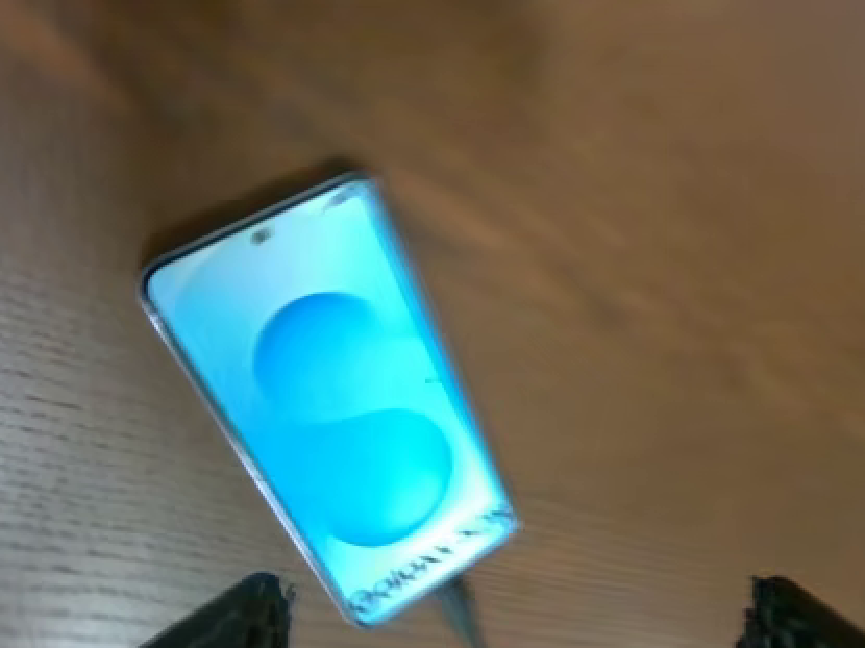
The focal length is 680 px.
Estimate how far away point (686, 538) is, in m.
0.339
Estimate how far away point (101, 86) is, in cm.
16.7
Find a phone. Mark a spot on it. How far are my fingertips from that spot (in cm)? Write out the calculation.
Where the fingertips would meet: pixel (507, 615), depth ≈ 9.5 cm
Phone: pixel (288, 311), depth ≈ 19.8 cm
Forward = object depth - fingertip depth = 19.8 - 9.5 = 10.3 cm
Right of the fingertips ≈ -6.5 cm
Down from the fingertips ≈ -5.3 cm
Total distance = sqrt(forward^2 + right^2 + down^2) = sqrt(10.3^2 + (-6.5)^2 + (-5.3)^2) = 13.3 cm
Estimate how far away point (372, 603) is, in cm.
24.4
